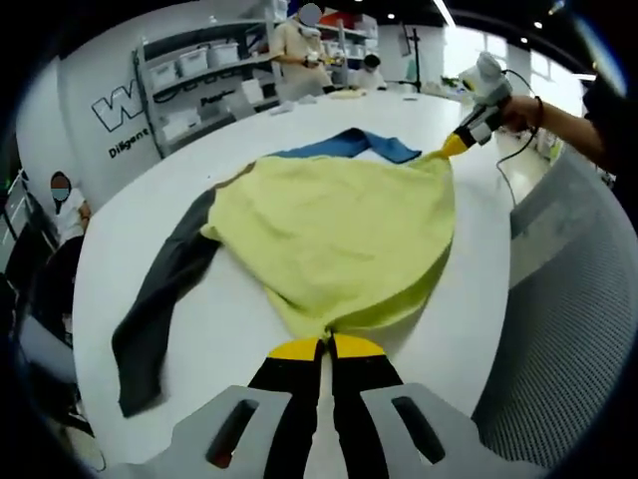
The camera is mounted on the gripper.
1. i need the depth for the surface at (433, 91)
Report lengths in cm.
227.7 cm.
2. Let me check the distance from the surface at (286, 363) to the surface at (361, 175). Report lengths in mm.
305 mm.
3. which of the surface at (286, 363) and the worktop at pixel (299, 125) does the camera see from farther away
The worktop at pixel (299, 125).
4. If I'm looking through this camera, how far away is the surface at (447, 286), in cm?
18.7 cm.
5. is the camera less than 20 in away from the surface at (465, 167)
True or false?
True.
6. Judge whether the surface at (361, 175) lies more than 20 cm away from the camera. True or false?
True.
